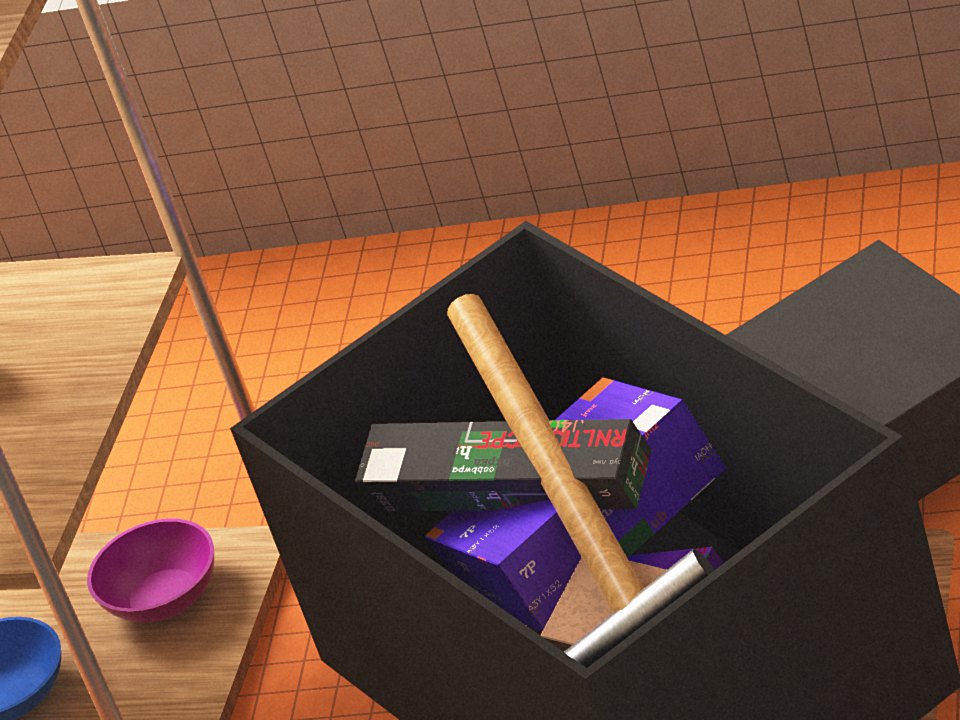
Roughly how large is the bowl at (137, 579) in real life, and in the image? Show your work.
Real span ≈ 9.3 cm
Opposite edges: (95, 600), (212, 542)
Span in the image = √((212 - 95)² + (600 - 542)²) = 131 px
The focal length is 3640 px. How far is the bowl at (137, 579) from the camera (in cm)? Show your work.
Depth = focal length · real span / span in the image = 3640 · 9.3 / 131 = 258.4 cm
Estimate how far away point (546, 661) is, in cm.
217.9
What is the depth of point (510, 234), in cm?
249.6
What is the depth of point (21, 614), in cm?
264.5
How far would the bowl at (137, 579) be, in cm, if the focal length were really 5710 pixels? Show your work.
Depth = focal length · real span / span in the image = 5710 · 9.3 / 131 = 405.4 cm
